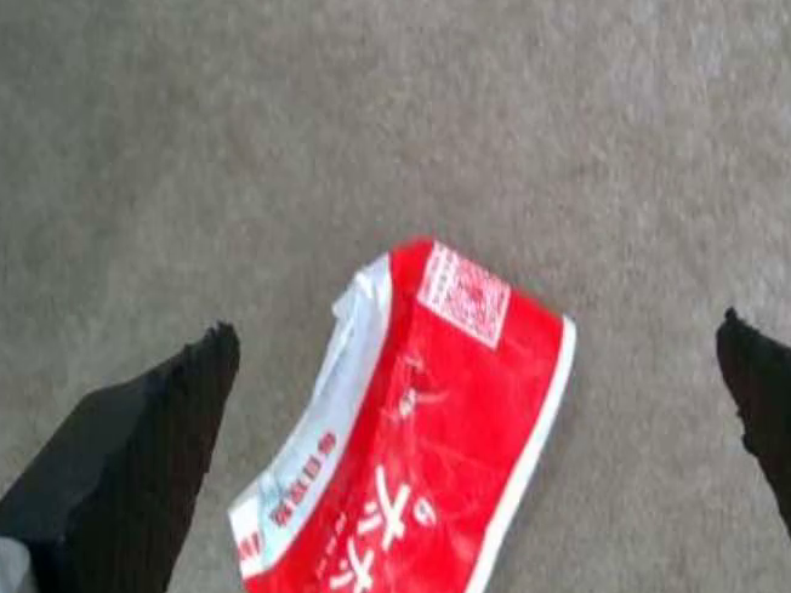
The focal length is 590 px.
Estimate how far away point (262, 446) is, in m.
0.276
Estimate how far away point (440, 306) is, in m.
0.245
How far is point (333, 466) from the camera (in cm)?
21.5
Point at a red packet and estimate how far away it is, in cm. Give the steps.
Position in the image: (369, 532)
Edge pixels: (288, 439), (501, 540)
Size in pixels = √((501 − 288)² + (540 − 439)²) = 236 px
Real size ≈ 9.5 cm
Distance = focal length × real size / size in pixels = 590 × 9.5 / 236 = 23.8 cm
